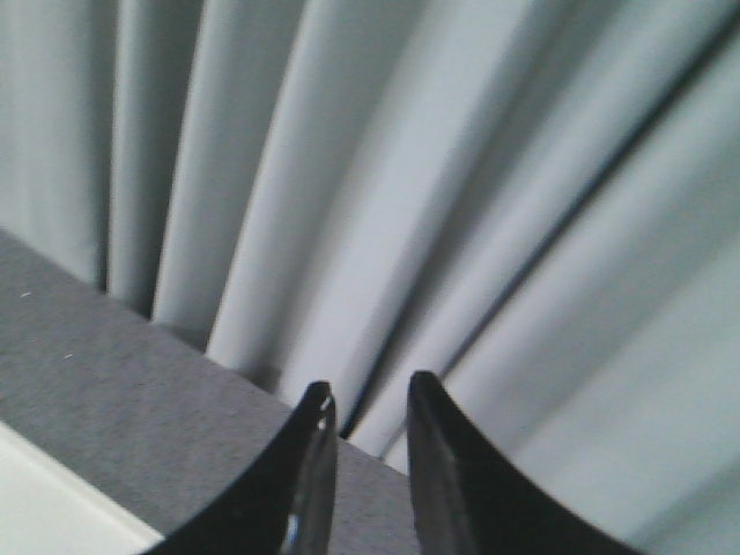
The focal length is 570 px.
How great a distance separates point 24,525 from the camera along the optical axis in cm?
46.5

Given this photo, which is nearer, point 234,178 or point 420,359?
point 420,359

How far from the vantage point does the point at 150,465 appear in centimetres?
53.9

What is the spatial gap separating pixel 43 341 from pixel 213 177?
0.256 meters

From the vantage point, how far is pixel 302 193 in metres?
0.522

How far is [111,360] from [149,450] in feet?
0.389

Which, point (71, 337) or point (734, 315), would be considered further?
point (71, 337)

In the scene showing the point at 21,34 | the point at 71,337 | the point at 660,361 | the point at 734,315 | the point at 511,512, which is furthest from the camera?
the point at 71,337

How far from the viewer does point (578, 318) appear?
18.43 inches

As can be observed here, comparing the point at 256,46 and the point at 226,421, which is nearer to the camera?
the point at 256,46

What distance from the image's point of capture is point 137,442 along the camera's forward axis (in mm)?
553

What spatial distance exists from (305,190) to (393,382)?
0.683 feet

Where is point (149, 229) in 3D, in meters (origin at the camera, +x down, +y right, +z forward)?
(-0.039, -0.244, 0.644)

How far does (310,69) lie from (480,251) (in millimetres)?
196

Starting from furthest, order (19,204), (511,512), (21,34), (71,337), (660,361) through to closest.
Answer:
(19,204) → (71,337) → (21,34) → (660,361) → (511,512)

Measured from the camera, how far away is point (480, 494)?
0.070 meters

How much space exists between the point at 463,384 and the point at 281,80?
0.321 metres

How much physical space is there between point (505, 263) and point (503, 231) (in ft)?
0.090

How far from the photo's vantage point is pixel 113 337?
25.17 inches

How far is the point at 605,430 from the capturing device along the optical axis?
0.533 m

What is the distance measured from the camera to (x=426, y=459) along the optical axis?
3.43 inches

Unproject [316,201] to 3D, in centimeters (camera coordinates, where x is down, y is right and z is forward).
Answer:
(-5.9, -4.7, 53.5)

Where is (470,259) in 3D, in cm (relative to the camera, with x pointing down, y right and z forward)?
(-0.4, 8.8, 48.1)
